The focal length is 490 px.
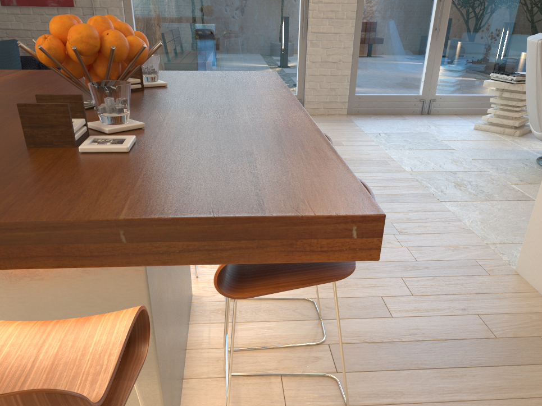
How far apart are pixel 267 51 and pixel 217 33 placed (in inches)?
23.9

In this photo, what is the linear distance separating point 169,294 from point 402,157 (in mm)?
3520

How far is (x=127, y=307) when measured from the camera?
1.08 m

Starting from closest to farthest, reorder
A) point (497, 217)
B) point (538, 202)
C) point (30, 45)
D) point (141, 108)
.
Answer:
1. point (141, 108)
2. point (538, 202)
3. point (497, 217)
4. point (30, 45)

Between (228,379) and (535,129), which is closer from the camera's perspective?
(228,379)

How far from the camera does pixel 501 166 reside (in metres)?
4.31

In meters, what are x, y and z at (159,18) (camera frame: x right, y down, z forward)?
(-1.24, -2.01, 5.91)

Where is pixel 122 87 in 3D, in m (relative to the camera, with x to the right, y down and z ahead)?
(-0.32, -0.24, 1.12)

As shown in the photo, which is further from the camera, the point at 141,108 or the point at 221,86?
the point at 221,86

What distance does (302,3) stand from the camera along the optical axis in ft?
19.4

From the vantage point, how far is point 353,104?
6344 millimetres

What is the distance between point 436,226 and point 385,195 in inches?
23.6

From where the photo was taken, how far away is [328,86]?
20.4 ft

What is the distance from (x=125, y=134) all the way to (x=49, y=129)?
17cm

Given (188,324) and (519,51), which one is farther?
(519,51)

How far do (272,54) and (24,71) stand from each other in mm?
4301

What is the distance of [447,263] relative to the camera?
8.46 ft

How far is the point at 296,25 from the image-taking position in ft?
19.9

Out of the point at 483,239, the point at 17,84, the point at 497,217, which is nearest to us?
the point at 17,84

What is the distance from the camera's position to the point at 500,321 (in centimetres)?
207

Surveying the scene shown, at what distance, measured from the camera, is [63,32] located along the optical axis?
1.29 meters

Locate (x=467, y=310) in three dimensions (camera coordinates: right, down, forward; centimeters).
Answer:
(88, 48, 214)

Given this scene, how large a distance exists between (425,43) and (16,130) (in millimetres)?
5886
